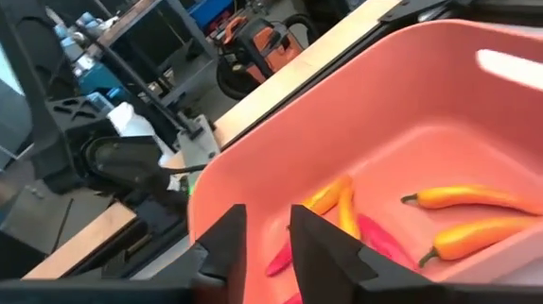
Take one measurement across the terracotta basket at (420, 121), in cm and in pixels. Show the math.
Actual size ≈ 12.9 cm
Edges: (331, 75), (427, 251)
Size in the image = √((427 − 331)² + (251 − 75)²) = 200 px
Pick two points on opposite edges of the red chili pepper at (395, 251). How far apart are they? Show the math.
Actual size ≈ 4.4 cm
Edges: (357, 223), (417, 267)
Size in the image = √((417 − 357)² + (267 − 223)²) = 74 px
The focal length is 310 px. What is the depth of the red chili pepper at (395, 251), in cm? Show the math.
Distance = focal length × actual size ÷ size in the image = 310 × 4.4 ÷ 74 = 18.4 cm
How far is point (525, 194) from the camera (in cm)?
17.1
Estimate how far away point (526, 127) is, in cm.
17.0
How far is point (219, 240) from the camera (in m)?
0.076
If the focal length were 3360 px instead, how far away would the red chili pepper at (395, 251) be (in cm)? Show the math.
Distance = focal length × actual size ÷ size in the image = 3360 × 4.4 ÷ 74 = 199.8 cm
